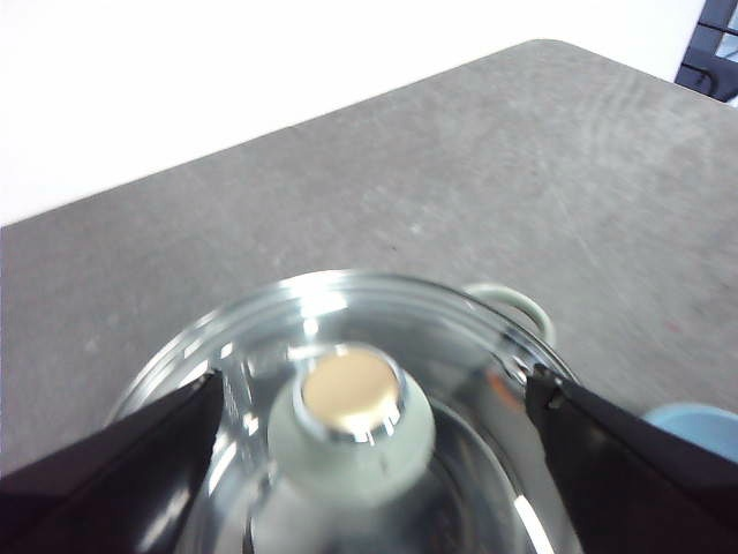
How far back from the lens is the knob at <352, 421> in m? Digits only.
0.199
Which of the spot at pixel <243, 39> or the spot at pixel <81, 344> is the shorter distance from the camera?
spot at pixel <81, 344>
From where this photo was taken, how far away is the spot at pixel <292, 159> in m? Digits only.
0.668
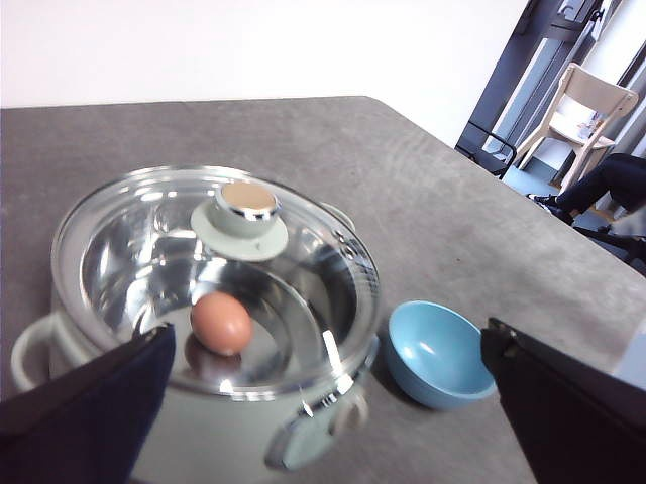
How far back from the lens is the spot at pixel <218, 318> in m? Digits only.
0.365
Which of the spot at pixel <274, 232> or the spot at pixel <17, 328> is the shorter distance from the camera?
spot at pixel <274, 232>
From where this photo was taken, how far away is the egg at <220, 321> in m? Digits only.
0.365
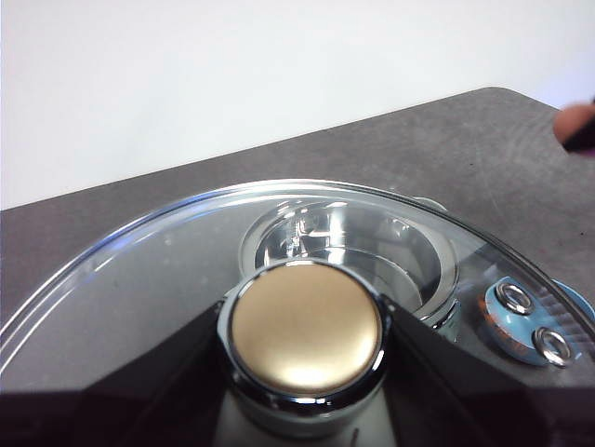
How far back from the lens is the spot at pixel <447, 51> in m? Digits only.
1.011
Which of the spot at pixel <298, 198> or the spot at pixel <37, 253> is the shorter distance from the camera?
spot at pixel <298, 198>
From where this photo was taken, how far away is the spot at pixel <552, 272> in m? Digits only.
0.603
